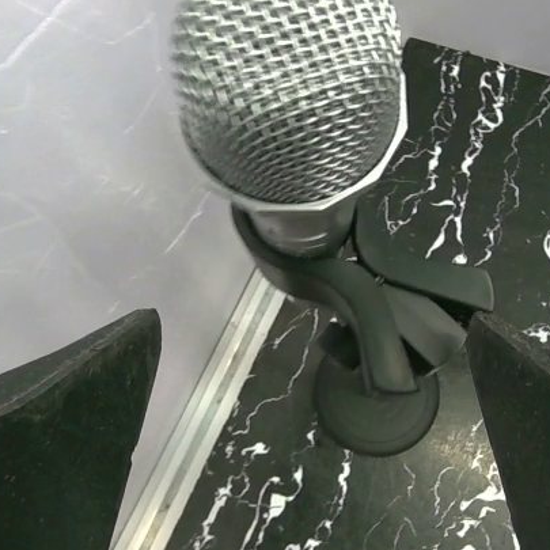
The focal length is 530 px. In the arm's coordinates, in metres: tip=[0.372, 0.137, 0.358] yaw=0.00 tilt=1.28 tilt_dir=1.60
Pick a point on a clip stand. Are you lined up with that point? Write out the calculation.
Clip stand: pixel (386, 348)
Where the gripper would land if lowered straight down: (345, 434)
Offset right in the image ≈ 0.021 m
Offset up in the image ≈ -0.002 m
Image right, in the arm's axes = (cos(yaw), sin(yaw)) = (cos(0.00), sin(0.00)) = (1.000, 0.000)
Image up, in the arm's axes = (-sin(yaw), cos(yaw)) = (0.000, 1.000)
Move = offset right × image right + offset up × image up = 0.021 × (1.000, 0.000) + (-0.002) × (0.000, 1.000) = (0.021, -0.002) m
Goal = tip + move = (0.372, 0.137) + (0.021, -0.002) = (0.393, 0.135) m
Distance to move = √(0.021² + (-0.002)²) = 0.021 m
Lined up (within 0.02 m)? 0.021 ≥ 0.02, so no
